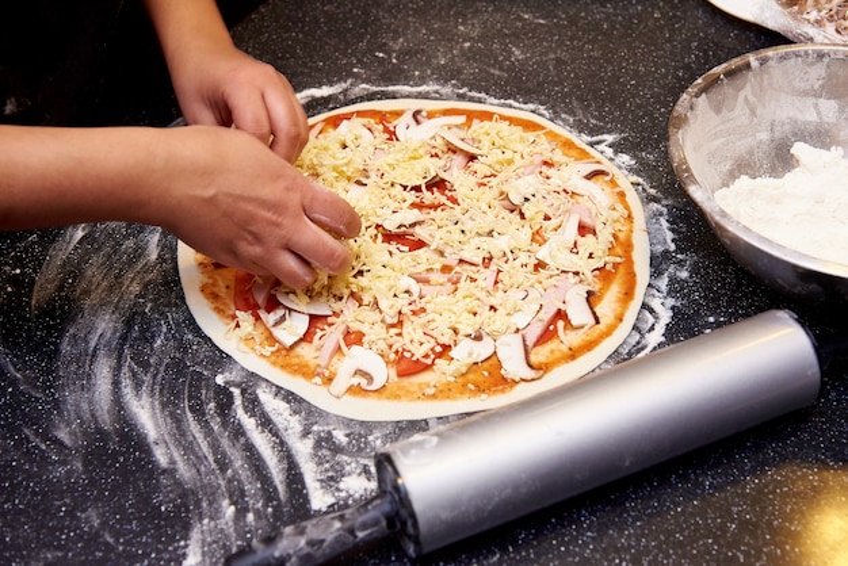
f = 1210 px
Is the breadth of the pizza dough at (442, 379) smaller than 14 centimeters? no
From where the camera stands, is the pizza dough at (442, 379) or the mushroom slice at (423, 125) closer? the pizza dough
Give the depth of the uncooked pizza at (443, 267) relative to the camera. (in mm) 848 millimeters
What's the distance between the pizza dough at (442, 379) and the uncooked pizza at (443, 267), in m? 0.096 meters
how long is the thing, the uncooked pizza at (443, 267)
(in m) 0.313 meters
